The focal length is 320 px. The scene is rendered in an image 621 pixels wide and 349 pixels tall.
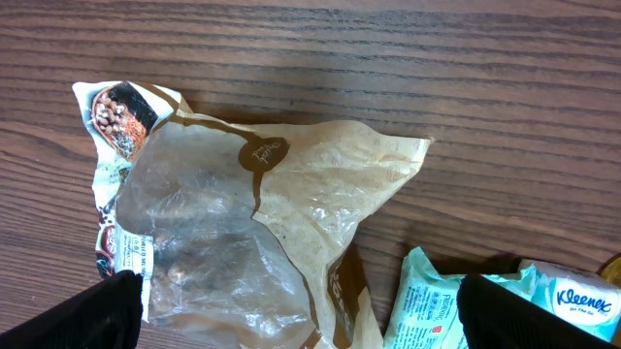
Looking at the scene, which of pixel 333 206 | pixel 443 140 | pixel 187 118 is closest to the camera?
pixel 333 206

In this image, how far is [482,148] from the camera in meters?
0.18

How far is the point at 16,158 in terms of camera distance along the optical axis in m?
0.19

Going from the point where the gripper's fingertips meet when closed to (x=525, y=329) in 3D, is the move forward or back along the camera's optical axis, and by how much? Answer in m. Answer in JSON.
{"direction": "back", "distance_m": 0.028}

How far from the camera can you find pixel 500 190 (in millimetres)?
190

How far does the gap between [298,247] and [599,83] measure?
0.19 metres

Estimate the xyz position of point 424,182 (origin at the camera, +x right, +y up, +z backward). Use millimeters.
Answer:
(71, -6, -190)

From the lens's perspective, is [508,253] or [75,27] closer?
[75,27]

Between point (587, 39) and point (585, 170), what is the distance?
2.93 inches

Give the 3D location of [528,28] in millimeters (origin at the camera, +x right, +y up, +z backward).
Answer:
(121, 79, -170)

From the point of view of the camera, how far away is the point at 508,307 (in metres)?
0.07

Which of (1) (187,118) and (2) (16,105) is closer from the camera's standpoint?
(1) (187,118)

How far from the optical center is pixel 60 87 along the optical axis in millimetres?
182

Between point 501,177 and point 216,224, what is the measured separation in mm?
165

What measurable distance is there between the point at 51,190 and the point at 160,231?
109 mm

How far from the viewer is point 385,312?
210 mm

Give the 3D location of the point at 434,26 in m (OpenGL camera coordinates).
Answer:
(0.069, 0.080, -0.171)

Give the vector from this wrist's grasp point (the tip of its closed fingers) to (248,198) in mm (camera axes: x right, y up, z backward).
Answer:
(-25, 24, -39)

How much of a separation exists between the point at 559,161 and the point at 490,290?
15.2 centimetres

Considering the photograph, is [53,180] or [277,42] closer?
[277,42]

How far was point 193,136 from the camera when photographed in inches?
5.90

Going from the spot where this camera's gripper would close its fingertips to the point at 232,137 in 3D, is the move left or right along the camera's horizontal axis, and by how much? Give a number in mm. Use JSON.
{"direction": "left", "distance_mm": 35}

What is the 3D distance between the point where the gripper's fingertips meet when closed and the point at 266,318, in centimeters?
6.7

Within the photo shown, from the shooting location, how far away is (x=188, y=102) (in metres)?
0.18

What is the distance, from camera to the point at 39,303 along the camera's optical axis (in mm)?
214

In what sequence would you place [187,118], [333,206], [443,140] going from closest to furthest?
[333,206] < [187,118] < [443,140]
